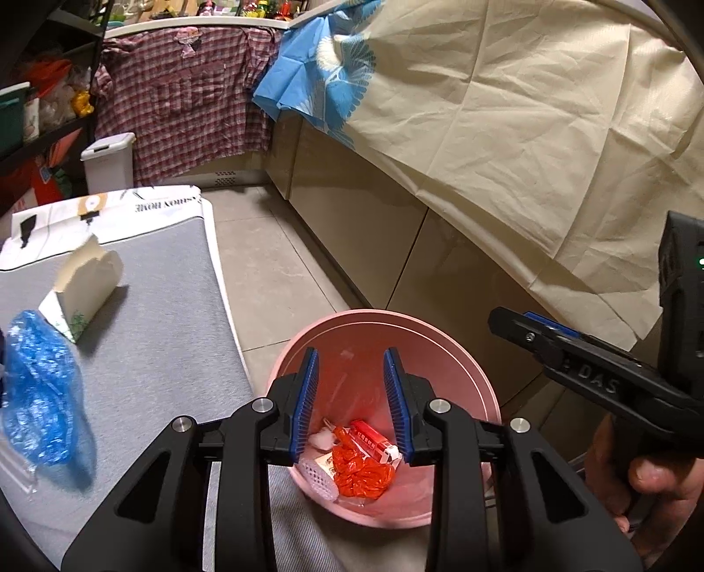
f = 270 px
Guess how far the white tissue wad seen at x=320, y=440 is from the lens. Say it as you would aloud.
forty-two centimetres
Guess how far the red box seen at x=369, y=440 is from the lens. Say it as you would aloud.
forty-one centimetres
Guess how far the grey table seen at x=154, y=330 is from the lens. Say it as you would aloud.
nineteen centimetres
Guess how far the beige cloth seen at x=528, y=131 is from the lens. Say it as you would aloud.
twenty-one centimetres
Guess how far the orange plastic bag seen at x=361, y=471 is from the lens. Say it as you would aloud.
thirty-four centimetres
